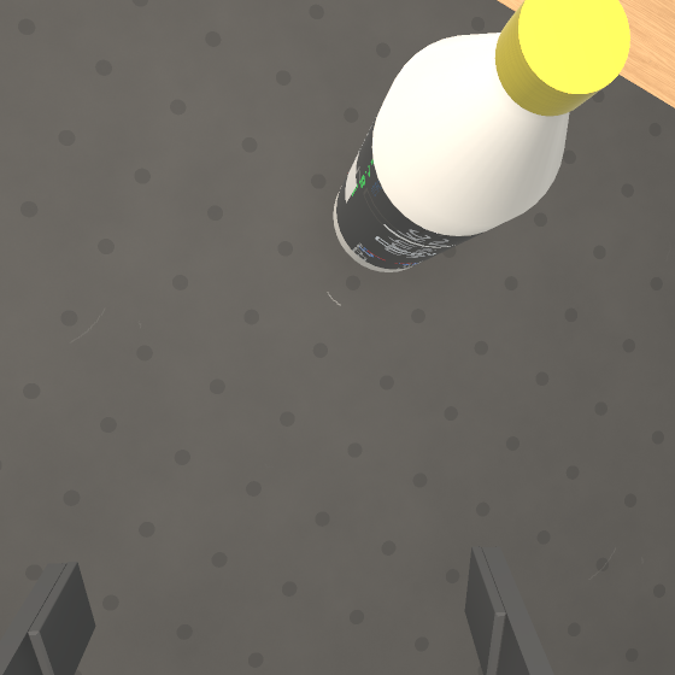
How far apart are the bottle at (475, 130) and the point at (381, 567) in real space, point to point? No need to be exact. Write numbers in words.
Two hundred sixty-nine millimetres
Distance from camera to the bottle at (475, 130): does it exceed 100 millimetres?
Yes
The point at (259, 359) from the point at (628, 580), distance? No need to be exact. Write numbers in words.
Two hundred ninety millimetres
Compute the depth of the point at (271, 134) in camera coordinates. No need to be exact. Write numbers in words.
Three hundred seventeen millimetres
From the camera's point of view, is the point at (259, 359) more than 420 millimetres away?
No
